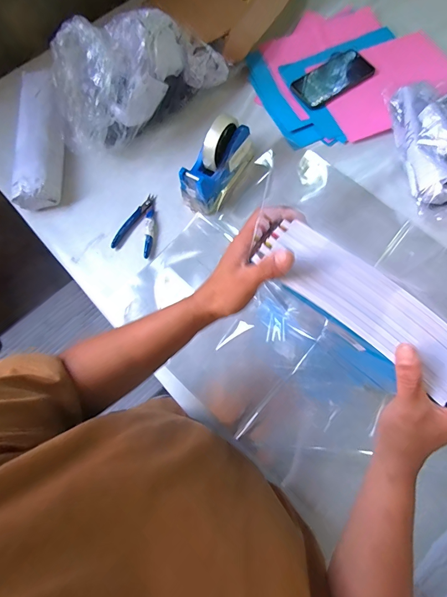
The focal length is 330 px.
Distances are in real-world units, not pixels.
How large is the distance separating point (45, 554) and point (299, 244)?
272 millimetres

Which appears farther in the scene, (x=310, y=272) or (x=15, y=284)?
(x=15, y=284)

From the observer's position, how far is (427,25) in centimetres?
68.3

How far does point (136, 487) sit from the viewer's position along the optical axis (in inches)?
9.73

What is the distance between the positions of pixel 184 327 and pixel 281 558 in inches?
8.12

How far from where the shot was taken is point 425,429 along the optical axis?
265 millimetres

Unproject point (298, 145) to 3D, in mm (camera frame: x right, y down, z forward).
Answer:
(148, -301, 620)

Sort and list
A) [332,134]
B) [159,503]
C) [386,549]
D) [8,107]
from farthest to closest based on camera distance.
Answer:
[8,107], [332,134], [386,549], [159,503]

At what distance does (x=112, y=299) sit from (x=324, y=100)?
1.870 feet

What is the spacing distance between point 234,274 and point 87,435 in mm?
178

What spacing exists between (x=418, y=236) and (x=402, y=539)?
0.463 metres

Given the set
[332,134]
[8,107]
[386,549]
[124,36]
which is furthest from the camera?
[8,107]

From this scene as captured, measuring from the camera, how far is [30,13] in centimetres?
75.8

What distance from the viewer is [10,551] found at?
0.591ft

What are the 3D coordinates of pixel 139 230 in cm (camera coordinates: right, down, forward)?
(-14.9, -12.5, 60.0)

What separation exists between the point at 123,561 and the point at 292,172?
587 millimetres

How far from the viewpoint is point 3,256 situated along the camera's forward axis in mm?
1186

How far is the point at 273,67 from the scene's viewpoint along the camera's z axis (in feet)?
2.160

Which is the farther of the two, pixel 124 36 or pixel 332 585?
pixel 124 36

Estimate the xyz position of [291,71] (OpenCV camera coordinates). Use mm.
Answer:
(144, -482, 661)

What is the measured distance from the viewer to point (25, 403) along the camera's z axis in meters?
0.297

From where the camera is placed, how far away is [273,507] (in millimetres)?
322
